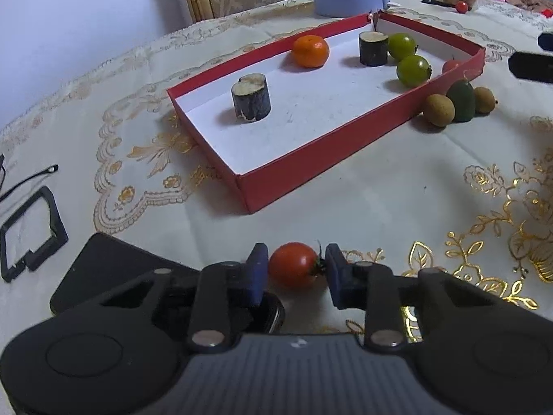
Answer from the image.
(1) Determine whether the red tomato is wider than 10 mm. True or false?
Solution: true
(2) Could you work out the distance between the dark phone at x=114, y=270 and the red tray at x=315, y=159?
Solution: about 158 mm
